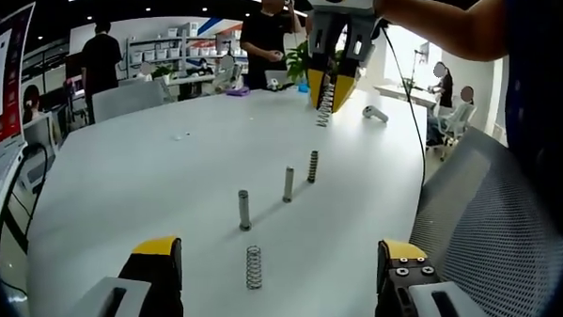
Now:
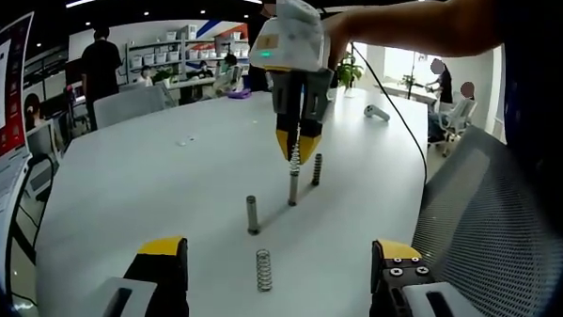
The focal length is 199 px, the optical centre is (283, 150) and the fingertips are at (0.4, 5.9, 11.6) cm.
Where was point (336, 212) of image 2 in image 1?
[333, 210]
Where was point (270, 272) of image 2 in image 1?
[260, 269]
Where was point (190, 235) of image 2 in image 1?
[181, 231]
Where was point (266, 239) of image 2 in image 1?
[258, 235]
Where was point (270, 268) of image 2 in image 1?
[260, 265]
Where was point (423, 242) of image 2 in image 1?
[420, 244]
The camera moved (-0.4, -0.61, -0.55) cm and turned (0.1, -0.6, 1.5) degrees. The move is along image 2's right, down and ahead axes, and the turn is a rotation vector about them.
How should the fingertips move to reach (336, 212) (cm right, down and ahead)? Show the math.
Same point in image 1: (333, 210)
Lens distortion: small
Without the rotation = (333, 210) rotated by (-0.1, 0.6, -1.5) degrees = (337, 209)
Shift in y = 209 - 212 = -3 px, too small to triangulate
Estimated depth ≈ 29.6 cm
Right of the camera ≈ 8.5 cm
Down from the camera ≈ 9.7 cm
From the fingertips = (right, down, depth) - fingertips = (8.5, 9.7, 29.6) - (0.4, 5.9, 11.6) = (8.1, 3.8, 18.0) cm
Would the fingertips close on that exact spot? no
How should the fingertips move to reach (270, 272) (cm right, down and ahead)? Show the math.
Same point in image 1: (260, 269)
Lens distortion: too large to triangulate
Estimated depth ≈ 19.8 cm
Right of the camera ≈ -1.5 cm
Down from the camera ≈ 14.0 cm
From the fingertips = (right, down, depth) - fingertips = (-1.5, 14.0, 19.8) - (0.4, 5.9, 11.6) = (-1.9, 8.1, 8.2) cm
Would the fingertips close on that exact spot? no
